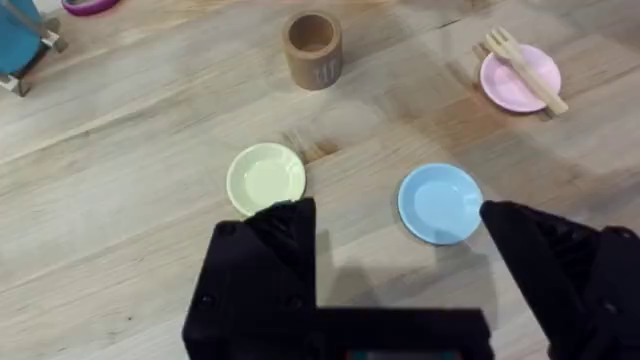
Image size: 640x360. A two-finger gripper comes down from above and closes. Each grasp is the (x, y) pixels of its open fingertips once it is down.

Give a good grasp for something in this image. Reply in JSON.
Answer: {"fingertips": [[472, 74], [561, 85]]}

